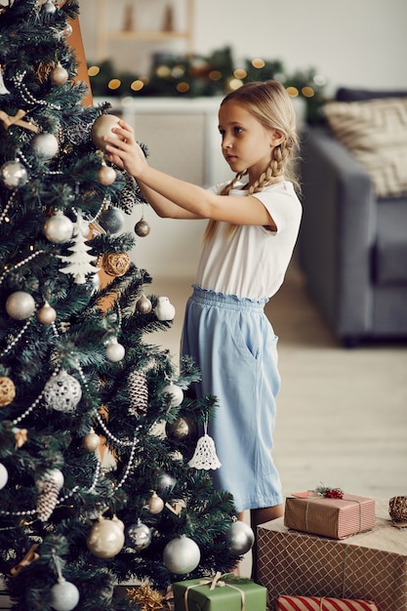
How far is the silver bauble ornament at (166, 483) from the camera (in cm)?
345.3
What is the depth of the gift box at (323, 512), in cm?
352.1
